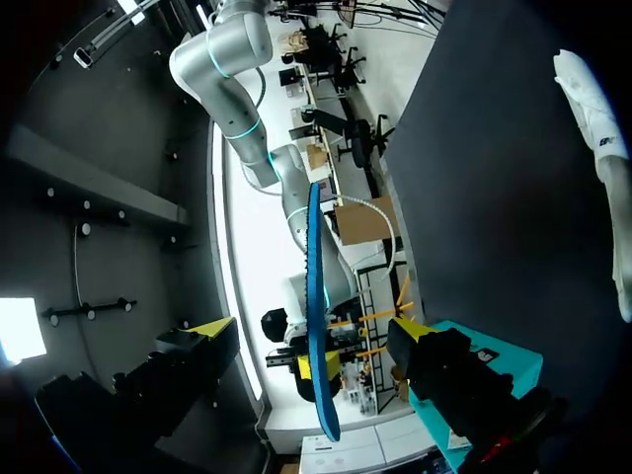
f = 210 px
Estimate the distance from the camera to pixel (342, 113). Roughly is fine.
Roughly 11 ft from the viewpoint.
Estimate the distance from the camera to pixel (188, 98). Roughly is fine.
Roughly 10 ft from the viewpoint.
Estimate the distance from the camera to pixel (354, 314). Roughly is fine.
Roughly 8 ft from the viewpoint.
Estimate the distance from the camera to pixel (360, 357). Roughly is fine.
Roughly 8 ft from the viewpoint.
Estimate the distance from the camera to pixel (188, 284). Roughly is fine.
Roughly 9 ft from the viewpoint.
Estimate the distance from the camera to pixel (263, 67). Roughly is fine.
Roughly 12 ft from the viewpoint.
